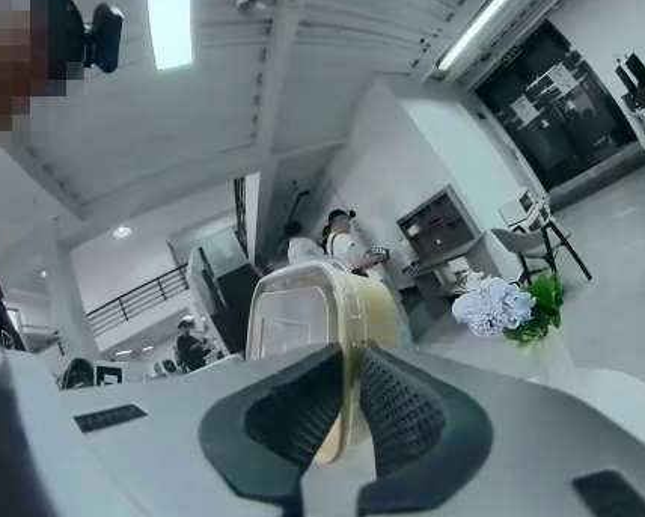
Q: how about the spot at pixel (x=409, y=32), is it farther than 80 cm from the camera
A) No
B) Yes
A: B)
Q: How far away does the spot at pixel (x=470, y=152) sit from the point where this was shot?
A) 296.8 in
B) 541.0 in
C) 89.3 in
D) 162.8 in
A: C)
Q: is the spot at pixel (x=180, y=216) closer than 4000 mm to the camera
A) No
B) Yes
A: A)
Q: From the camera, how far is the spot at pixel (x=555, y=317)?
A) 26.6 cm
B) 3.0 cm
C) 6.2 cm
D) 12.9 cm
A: A)
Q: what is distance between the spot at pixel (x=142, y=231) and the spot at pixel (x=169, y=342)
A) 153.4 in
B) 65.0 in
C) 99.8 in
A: A)
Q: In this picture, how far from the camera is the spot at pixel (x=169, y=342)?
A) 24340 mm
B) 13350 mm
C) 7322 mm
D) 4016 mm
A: C)
